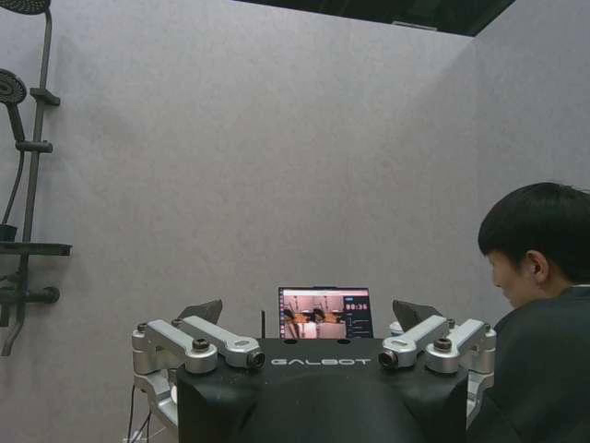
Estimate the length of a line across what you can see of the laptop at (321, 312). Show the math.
Actual span: about 34.4 cm
Endpoints: (278, 312), (371, 312)
Span in pixels = 371 - 278 = 93 px
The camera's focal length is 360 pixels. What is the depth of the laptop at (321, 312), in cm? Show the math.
Depth = focal length * actual span / span in pixels = 360 * 34.4 / 93 = 133.2 cm
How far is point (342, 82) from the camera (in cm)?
157.8
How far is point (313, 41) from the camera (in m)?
1.572
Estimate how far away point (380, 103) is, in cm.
160.2
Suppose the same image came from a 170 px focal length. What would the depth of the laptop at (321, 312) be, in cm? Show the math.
Depth = focal length * actual span / span in pixels = 170 * 34.4 / 93 = 62.9 cm
